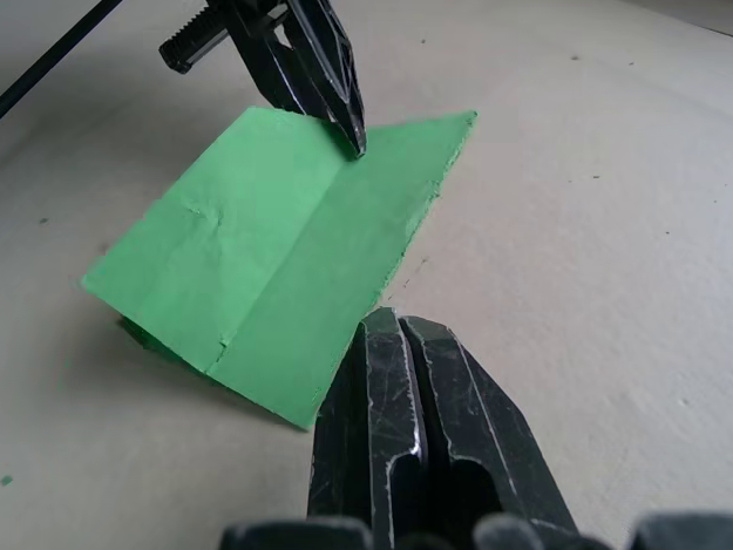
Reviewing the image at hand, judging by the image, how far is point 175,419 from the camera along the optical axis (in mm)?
130

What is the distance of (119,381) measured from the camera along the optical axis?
0.137 meters

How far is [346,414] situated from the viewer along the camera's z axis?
6.7cm

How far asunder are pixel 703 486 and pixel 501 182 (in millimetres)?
105

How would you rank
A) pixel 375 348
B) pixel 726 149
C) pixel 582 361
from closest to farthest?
pixel 375 348 < pixel 582 361 < pixel 726 149

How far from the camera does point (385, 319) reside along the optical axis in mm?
88

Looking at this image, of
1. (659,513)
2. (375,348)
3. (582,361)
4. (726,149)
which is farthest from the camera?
(726,149)

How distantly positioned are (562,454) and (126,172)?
19.3cm

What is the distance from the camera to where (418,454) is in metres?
0.060

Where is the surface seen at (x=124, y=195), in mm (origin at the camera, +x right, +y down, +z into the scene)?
(-99, -33, 187)

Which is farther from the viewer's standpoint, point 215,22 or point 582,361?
point 215,22

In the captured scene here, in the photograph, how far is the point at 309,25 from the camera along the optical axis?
0.530 ft

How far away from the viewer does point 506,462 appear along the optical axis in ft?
0.196

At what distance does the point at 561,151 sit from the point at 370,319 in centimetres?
12.4

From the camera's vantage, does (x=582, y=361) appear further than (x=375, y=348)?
Yes

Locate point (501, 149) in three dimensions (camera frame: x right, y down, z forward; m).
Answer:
(0.051, -0.048, 0.173)

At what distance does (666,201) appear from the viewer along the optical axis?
15.5 centimetres

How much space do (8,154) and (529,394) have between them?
0.776 ft

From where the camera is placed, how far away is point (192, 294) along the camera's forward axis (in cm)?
13.3

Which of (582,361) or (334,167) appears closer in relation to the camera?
(582,361)

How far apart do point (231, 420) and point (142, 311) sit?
0.039 meters

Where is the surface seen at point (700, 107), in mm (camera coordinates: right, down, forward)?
(135, -68, 181)

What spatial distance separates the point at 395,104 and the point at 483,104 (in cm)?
3.7
